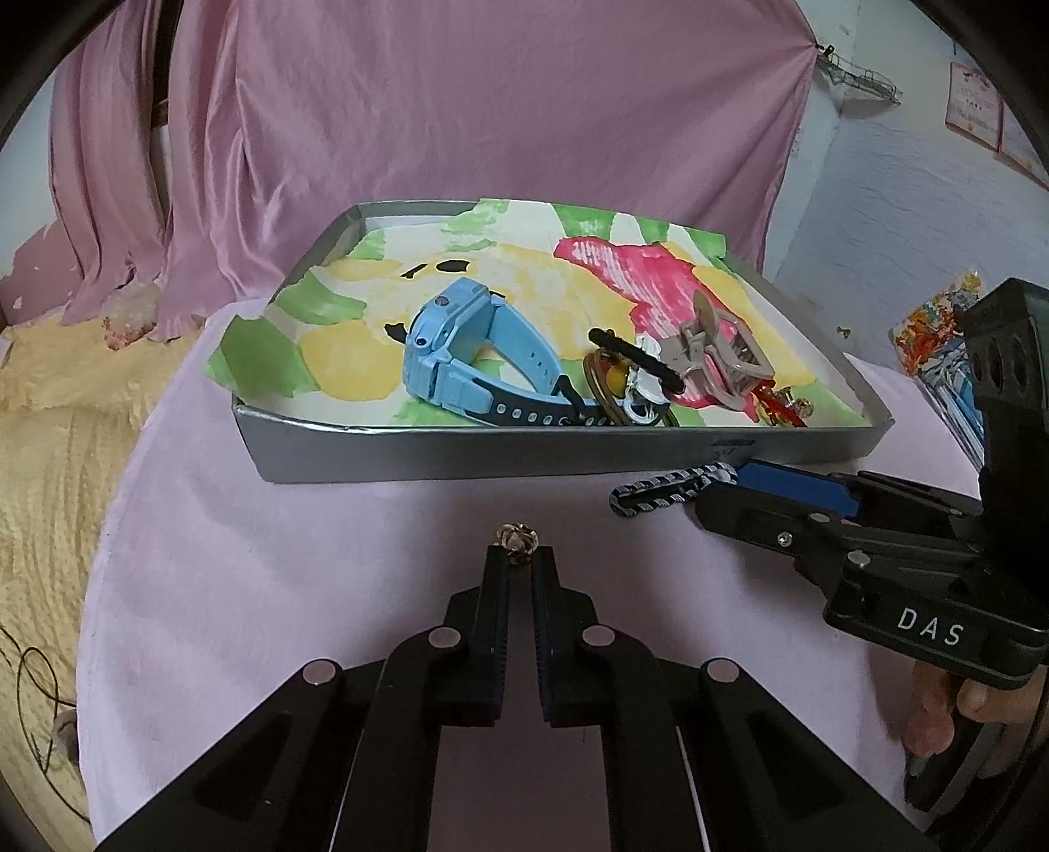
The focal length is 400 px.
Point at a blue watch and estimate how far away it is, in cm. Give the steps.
Pixel: (467, 318)
Endpoints: (412, 322), (606, 419)
Apparent span = √((606 − 412)² + (419 − 322)²) = 217 px
True span ≈ 7.9 cm
Depth = focal length × true span / apparent span = 400 × 7.9 / 217 = 14.6 cm
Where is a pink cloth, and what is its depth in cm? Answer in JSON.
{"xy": [628, 125], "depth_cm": 66.8}
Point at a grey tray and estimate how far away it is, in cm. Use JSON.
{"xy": [289, 451], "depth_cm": 11.7}
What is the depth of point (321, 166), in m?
0.581
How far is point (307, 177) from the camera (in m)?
0.581
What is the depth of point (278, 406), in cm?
12.7
